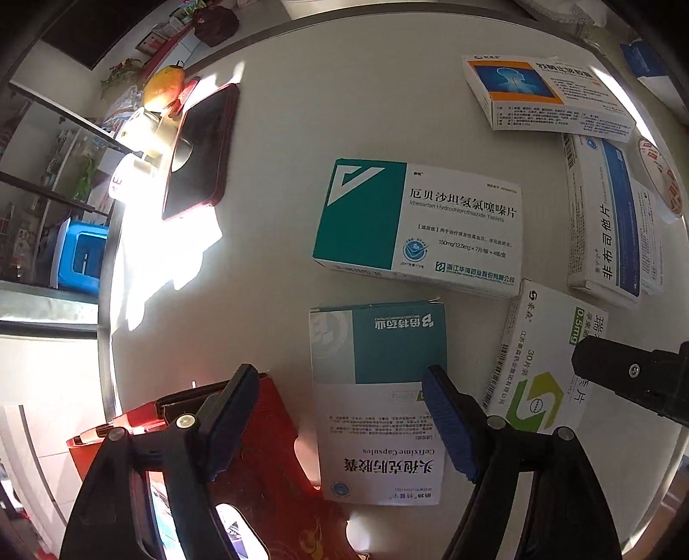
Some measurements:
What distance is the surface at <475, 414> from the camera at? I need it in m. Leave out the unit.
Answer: 0.070
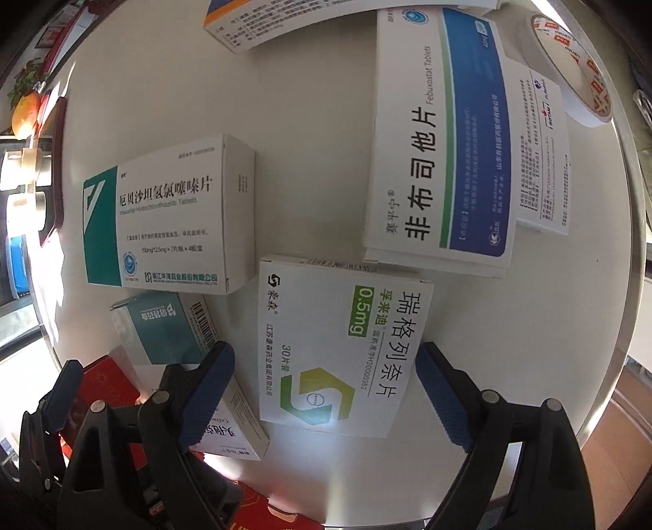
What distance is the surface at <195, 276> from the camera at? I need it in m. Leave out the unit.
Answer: 0.085
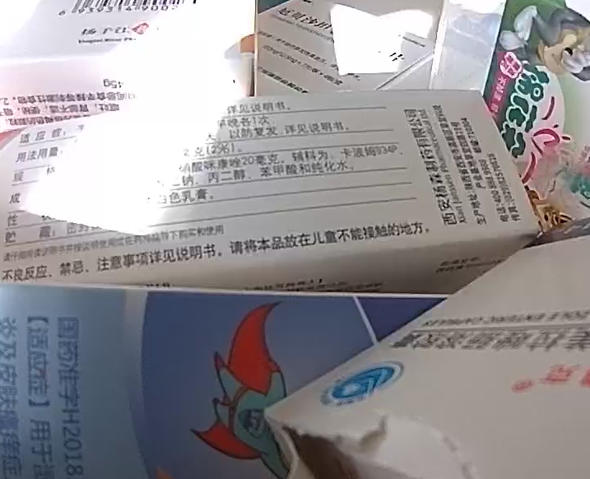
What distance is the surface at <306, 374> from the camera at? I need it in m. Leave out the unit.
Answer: 0.067
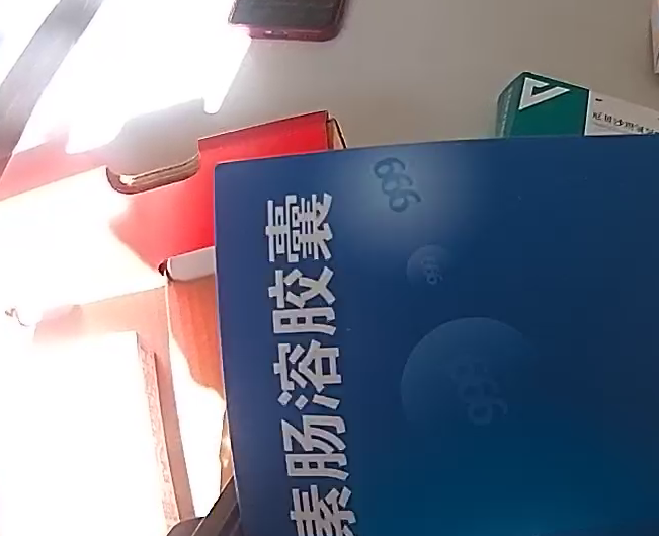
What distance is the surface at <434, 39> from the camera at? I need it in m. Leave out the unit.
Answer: 0.373
